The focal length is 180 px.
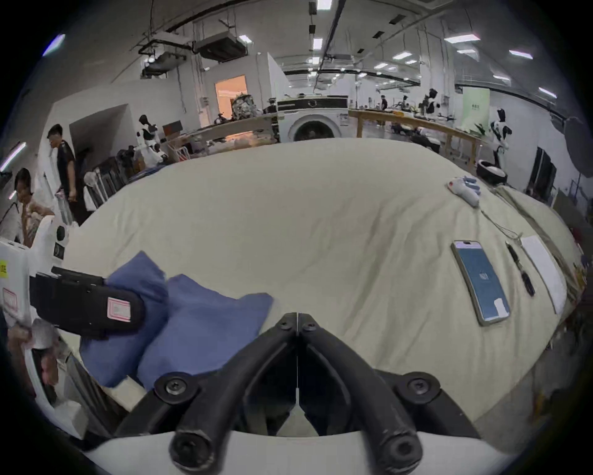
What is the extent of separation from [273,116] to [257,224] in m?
1.417

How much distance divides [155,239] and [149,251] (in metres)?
0.042

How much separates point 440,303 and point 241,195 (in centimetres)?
44.6

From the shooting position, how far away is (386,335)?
0.494ft

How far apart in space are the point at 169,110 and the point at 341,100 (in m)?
5.844

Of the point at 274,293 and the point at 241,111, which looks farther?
the point at 241,111

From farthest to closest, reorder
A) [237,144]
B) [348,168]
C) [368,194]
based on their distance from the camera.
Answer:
[237,144] > [348,168] > [368,194]

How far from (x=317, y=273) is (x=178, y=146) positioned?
5.018m

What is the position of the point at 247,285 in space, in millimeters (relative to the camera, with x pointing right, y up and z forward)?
(-63, -63, 218)

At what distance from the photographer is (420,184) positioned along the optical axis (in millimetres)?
393

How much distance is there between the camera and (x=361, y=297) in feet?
0.623

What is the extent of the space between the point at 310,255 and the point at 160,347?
0.725ft

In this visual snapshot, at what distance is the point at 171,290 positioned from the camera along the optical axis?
0.671 ft

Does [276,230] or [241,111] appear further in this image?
[241,111]

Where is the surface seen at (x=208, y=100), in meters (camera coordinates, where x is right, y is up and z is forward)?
(-3.092, 4.823, 4.449)

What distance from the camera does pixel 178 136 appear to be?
3692 mm

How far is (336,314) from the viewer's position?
0.590 ft

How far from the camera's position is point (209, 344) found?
0.148 m

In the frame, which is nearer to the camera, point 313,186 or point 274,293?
point 274,293

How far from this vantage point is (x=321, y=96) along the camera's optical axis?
110.3 cm

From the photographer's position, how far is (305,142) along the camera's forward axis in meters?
0.883

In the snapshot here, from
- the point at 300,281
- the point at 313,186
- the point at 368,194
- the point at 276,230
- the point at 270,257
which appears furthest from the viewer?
the point at 313,186

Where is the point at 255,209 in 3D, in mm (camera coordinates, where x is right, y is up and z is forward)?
(-86, 60, 359)
